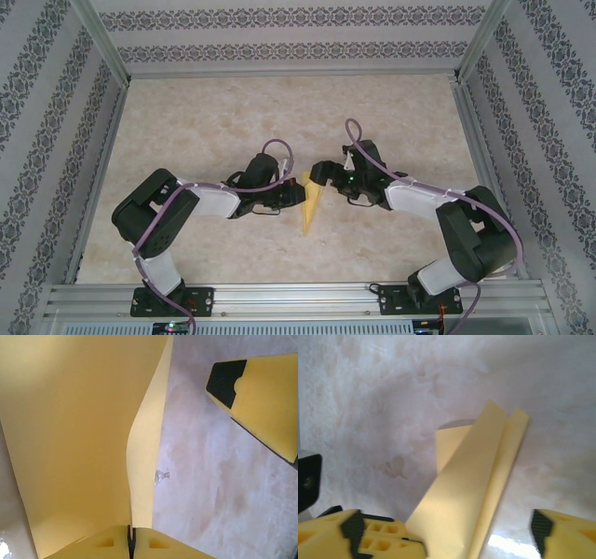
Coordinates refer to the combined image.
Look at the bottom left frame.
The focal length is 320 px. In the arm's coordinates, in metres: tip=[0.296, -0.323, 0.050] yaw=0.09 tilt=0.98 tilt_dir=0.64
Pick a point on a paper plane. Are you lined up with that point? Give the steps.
Paper plane: at (71, 379)
Going straight down, the gripper lands at: (63, 524)
Error right in the picture ≈ 0.002 m
Error up in the picture ≈ 0.053 m
Picture right, in the arm's axes = (cos(yaw), sin(yaw)) = (cos(0.09), sin(0.09)) = (0.996, 0.090)
Picture up, in the arm's axes = (-sin(yaw), cos(yaw)) = (-0.090, 0.996)
Move = error right × picture right + error up × picture up = 0.002 × (0.996, 0.090) + 0.053 × (-0.090, 0.996) = (-0.003, 0.053) m
New position = tip + move = (0.296, -0.323) + (-0.003, 0.053) = (0.293, -0.270) m
Distance to move = √((-0.003)² + 0.053²) = 0.053 m
Lined up (within 0.02 m)? 0.053 ≥ 0.02, so no
